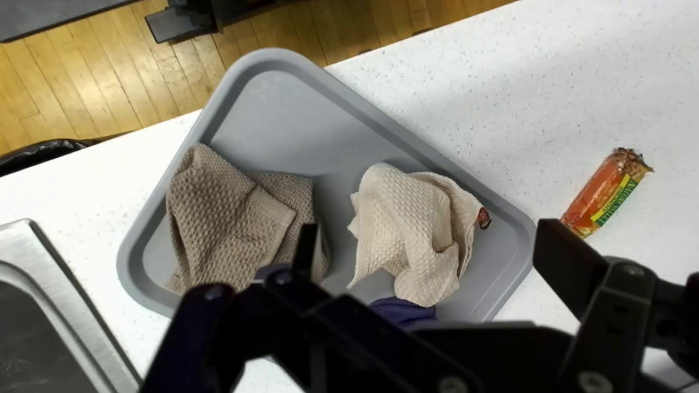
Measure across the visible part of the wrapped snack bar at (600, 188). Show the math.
Physical span ~ 4.5 cm
Edges: (590, 178), (619, 205)
Apparent span = sqrt((619 - 590)**2 + (205 - 178)**2) = 40 px
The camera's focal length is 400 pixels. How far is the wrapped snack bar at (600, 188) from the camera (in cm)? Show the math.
Depth = focal length * physical span / apparent span = 400 * 4.5 / 40 = 45.0 cm
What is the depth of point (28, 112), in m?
1.137
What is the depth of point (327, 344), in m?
0.090
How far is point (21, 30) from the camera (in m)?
0.377
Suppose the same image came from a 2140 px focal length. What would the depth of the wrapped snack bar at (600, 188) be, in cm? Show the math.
Depth = focal length * physical span / apparent span = 2140 * 4.5 / 40 = 240.8 cm
